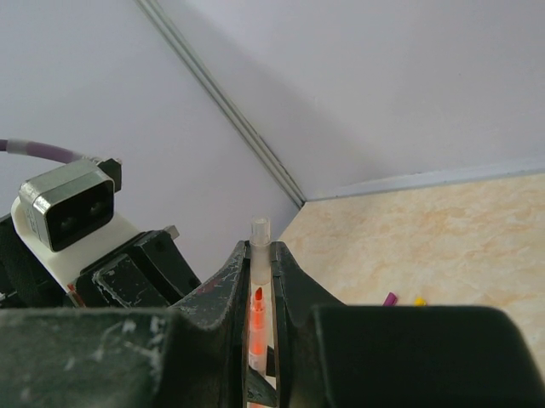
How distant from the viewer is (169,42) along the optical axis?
855 mm

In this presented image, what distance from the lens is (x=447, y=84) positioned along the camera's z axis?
55.9 centimetres

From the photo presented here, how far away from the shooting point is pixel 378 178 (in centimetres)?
80.6

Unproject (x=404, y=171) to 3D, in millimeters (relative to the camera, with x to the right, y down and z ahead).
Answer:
(296, -79, 742)

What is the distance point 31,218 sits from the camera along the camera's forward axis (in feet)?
0.594

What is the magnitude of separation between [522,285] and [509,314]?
0.045 metres

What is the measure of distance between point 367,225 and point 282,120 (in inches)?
13.94

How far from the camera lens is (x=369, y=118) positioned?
0.703 meters

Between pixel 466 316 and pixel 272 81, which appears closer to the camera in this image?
pixel 466 316

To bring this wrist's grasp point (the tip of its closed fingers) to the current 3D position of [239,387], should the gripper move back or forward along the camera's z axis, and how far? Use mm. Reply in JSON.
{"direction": "back", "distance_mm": 65}

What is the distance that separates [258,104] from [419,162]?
426 millimetres

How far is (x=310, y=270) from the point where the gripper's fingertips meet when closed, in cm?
58.0

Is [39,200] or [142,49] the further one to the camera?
[142,49]

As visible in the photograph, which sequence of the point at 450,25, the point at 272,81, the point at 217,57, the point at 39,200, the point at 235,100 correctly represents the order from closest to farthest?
the point at 39,200 < the point at 450,25 < the point at 272,81 < the point at 217,57 < the point at 235,100

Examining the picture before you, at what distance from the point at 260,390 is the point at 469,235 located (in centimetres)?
46.5

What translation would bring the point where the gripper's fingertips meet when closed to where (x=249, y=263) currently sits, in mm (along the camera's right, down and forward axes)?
(-5, 3, -15)

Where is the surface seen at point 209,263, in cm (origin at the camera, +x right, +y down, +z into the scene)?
(-16.2, 14.9, 86.5)

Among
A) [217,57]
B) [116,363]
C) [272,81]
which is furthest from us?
[217,57]

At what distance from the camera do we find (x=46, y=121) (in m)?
0.685

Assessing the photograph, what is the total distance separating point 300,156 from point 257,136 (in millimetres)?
140

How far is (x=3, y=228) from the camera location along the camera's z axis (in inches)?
8.94

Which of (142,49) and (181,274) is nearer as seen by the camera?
(181,274)

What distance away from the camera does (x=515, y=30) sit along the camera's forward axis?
455 mm

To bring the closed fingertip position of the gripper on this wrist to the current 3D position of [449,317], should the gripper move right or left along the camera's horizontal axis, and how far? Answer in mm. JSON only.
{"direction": "right", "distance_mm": 22}

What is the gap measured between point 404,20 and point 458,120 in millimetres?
197

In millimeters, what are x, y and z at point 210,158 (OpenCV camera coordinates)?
(-165, -129, 893)

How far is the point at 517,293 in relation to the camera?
405 mm
